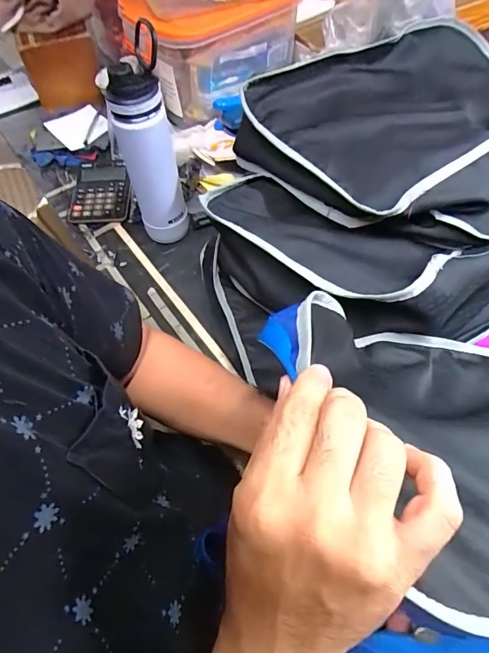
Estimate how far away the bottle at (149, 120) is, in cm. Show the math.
Edge pixels: (137, 21), (176, 242)
True span ≈ 33.0 cm
Span in the image = √((176 - 137)² + (242 - 21)²) = 224 px
Focal length ≈ 420 px
Depth = focal length · true span / span in the image = 420 · 33.0 / 224 = 61.9 cm
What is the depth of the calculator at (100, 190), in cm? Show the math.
Edge pixels: (71, 198), (131, 198)
True span ≈ 11.2 cm
Span in the image = 131 - 71 = 60 px
Depth = focal length · true span / span in the image = 420 · 11.2 / 60 = 78.4 cm
